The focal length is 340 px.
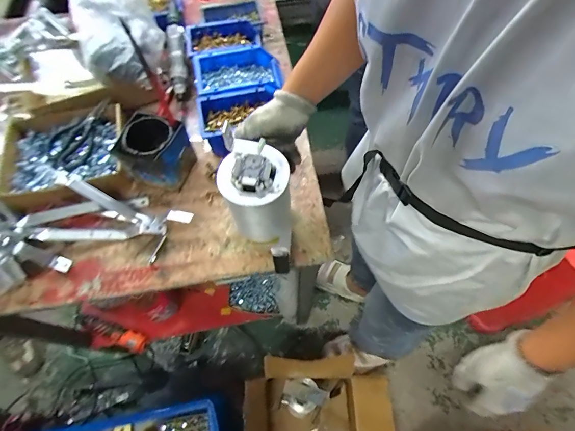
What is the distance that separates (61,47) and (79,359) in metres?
1.03

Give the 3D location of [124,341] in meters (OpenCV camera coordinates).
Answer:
(-0.464, 0.359, 0.954)

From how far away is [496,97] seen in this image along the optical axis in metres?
0.22

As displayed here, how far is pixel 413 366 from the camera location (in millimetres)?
1214

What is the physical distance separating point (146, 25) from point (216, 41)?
14.8 centimetres

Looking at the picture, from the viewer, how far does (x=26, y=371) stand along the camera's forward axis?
1193mm

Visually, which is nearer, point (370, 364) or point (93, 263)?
point (93, 263)

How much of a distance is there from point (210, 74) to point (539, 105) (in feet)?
2.13

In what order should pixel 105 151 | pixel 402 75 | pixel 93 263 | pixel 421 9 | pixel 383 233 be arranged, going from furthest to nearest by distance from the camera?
1. pixel 105 151
2. pixel 93 263
3. pixel 383 233
4. pixel 402 75
5. pixel 421 9

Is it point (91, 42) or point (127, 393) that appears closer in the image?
point (91, 42)

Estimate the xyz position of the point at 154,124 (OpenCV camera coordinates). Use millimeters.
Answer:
(-248, -170, 625)

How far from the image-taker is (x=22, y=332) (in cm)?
74.6

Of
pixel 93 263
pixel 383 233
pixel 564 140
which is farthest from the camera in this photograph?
pixel 93 263

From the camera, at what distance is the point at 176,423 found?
0.90 m

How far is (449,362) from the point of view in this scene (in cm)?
118.8

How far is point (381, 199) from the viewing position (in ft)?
1.56

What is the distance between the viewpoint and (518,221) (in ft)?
1.15

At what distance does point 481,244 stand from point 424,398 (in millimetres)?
977

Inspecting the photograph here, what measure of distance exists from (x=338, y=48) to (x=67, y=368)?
1.37m

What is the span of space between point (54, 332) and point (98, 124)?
0.54 metres

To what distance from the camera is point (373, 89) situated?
14.22 inches

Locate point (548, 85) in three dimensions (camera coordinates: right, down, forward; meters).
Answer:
(0.146, -0.073, 0.188)

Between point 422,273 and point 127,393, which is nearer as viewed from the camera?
point 422,273
